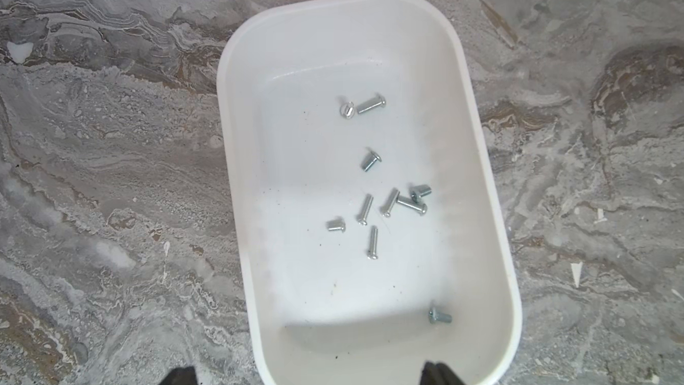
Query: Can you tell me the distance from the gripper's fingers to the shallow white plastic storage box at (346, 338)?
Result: About 17.4 cm
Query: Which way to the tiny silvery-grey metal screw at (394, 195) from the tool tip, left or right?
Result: Right
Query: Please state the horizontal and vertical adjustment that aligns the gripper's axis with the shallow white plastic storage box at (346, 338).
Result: Right by 2.8 cm and down by 12.5 cm
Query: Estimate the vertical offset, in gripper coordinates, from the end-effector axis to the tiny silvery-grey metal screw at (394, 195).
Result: Down by 4.2 cm
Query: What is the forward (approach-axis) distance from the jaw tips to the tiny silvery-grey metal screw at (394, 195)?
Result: About 17.3 cm
